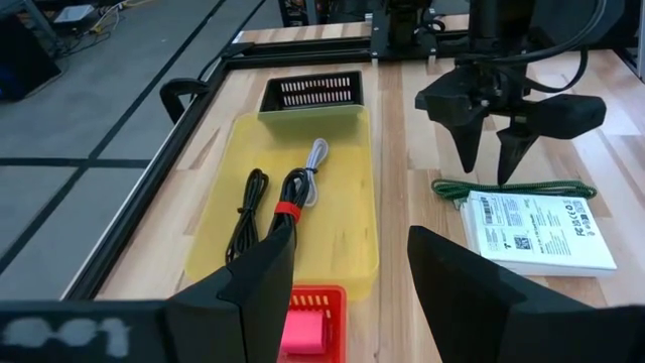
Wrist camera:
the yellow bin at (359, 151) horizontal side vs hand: right
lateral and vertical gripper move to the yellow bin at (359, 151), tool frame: right: 0.040 meters, down: 0.065 meters
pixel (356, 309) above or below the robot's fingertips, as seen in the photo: below
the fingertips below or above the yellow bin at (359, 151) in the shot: below
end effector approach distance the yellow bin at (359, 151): 0.377 meters
